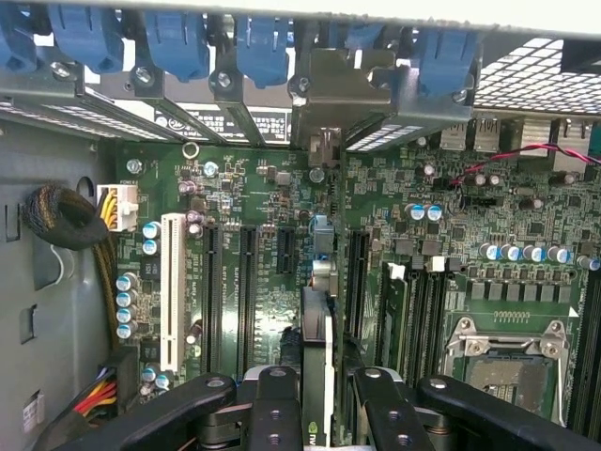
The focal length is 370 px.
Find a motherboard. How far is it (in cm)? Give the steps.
Position in the image: (455, 279)
Edges: (119, 262), (585, 289)
Span in the image = sqrt((585 - 119)^2 + (289 - 262)^2) = 467 px
Actual span: about 27.3 cm
Distance = focal length * actual span / span in the image = 370 * 27.3 / 467 = 21.6 cm
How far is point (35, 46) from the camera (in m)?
0.089
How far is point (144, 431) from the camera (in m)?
0.078
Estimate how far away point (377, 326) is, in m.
0.216
